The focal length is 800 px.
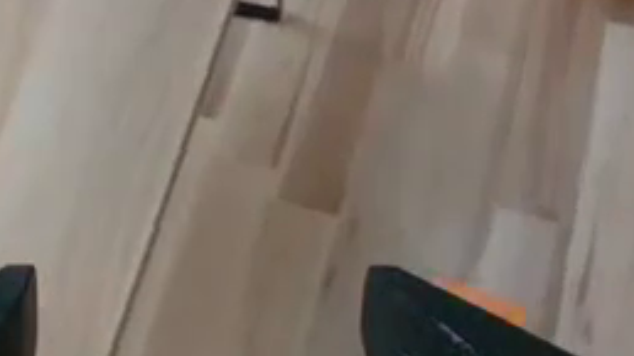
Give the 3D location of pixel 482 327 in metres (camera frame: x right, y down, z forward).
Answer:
(0.017, 0.016, 0.091)

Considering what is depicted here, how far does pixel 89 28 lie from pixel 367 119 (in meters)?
0.211

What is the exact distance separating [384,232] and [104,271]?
213 millimetres

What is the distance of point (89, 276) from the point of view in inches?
13.45

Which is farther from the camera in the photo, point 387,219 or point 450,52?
point 450,52

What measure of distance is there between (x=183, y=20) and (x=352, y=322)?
0.209 m

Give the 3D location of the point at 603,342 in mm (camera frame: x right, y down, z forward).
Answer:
(155, 92, 491)

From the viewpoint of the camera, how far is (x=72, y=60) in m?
0.381

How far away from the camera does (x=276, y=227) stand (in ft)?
1.667

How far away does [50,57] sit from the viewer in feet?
1.249

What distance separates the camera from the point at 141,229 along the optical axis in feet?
1.151

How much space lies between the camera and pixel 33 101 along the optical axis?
372 millimetres

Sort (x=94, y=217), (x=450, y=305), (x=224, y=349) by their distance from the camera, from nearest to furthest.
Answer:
1. (x=450, y=305)
2. (x=94, y=217)
3. (x=224, y=349)

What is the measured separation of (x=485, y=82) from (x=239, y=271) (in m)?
0.202

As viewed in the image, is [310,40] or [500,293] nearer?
[500,293]

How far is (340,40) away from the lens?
0.558 meters

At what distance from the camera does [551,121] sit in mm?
540

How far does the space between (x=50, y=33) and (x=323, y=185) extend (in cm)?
20.6

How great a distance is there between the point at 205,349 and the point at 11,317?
1.334 ft

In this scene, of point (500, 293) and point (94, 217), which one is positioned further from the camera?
point (500, 293)

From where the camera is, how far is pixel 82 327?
333 mm

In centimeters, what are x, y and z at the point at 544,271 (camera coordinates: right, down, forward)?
(12.8, 5.4, 50.4)

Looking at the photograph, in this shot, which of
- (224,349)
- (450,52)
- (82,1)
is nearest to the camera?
(82,1)
